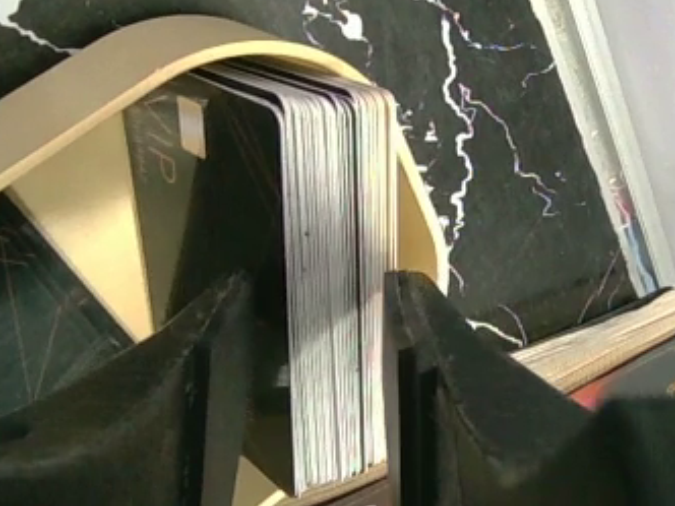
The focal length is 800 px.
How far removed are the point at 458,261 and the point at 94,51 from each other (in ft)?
0.439

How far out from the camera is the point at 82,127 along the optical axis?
13.1 centimetres

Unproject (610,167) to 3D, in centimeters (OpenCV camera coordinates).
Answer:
(9.8, -3.1, 28.2)

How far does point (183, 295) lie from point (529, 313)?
0.142 metres

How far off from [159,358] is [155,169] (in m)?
0.079

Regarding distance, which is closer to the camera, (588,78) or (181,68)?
(181,68)

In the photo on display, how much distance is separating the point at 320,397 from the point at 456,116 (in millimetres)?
102

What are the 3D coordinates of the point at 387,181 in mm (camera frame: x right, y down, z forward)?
(9, -13, 148)

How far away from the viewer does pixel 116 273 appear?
0.189 m

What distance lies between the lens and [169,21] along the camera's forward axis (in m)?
0.158

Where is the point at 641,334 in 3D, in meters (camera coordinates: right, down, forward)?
(0.110, 0.029, 0.289)

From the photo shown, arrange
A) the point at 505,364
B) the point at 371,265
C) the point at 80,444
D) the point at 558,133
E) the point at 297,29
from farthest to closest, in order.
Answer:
the point at 558,133, the point at 297,29, the point at 371,265, the point at 505,364, the point at 80,444

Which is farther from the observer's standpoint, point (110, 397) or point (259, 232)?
point (259, 232)

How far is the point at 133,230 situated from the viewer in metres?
0.186

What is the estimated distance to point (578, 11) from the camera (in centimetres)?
24.5

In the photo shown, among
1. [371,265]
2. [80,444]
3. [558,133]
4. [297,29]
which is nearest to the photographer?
[80,444]

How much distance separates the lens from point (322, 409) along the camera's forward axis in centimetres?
16.0

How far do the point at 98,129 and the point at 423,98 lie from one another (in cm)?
8.9

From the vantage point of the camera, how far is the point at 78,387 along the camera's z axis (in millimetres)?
91

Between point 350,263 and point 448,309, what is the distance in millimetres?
34

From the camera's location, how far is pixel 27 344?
0.182 m

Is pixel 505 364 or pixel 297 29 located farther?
pixel 297 29

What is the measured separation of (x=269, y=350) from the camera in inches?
6.06
